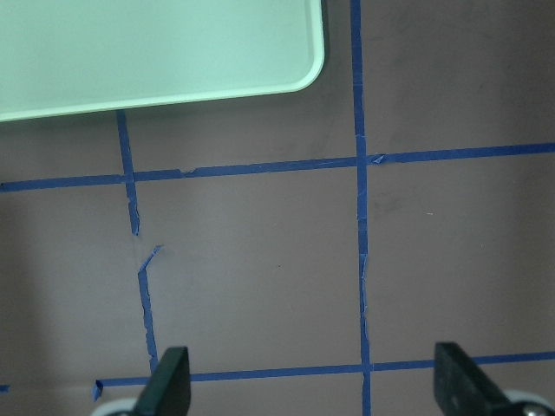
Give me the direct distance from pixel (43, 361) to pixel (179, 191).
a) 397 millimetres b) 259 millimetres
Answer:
b)
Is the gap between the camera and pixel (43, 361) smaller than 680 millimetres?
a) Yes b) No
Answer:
a)
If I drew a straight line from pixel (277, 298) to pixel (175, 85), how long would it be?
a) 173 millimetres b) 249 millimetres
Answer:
b)
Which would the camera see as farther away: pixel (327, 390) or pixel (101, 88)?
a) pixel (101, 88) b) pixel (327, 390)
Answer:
b)
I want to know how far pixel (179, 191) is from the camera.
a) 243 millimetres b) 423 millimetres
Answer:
b)
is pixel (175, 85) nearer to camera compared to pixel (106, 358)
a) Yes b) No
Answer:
a)
